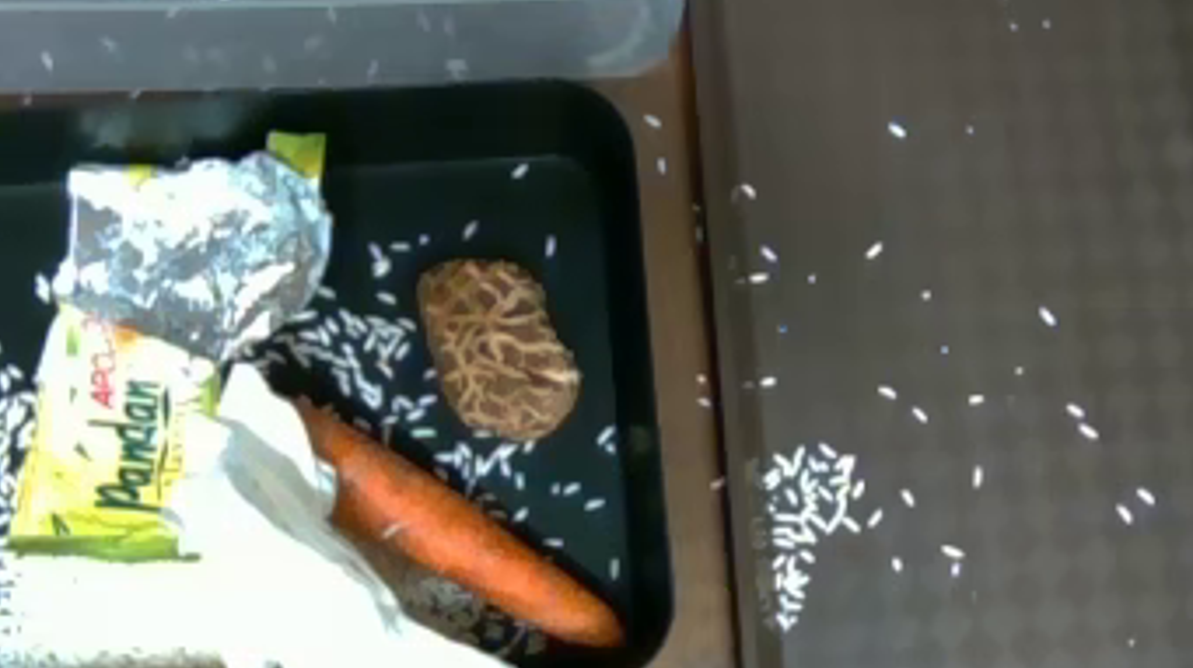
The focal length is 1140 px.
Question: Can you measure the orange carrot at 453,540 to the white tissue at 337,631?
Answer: 0.055 m

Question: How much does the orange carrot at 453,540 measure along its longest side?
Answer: 0.104 m

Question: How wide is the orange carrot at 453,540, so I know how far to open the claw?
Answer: 0.025 m

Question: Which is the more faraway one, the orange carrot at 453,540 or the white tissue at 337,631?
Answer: the orange carrot

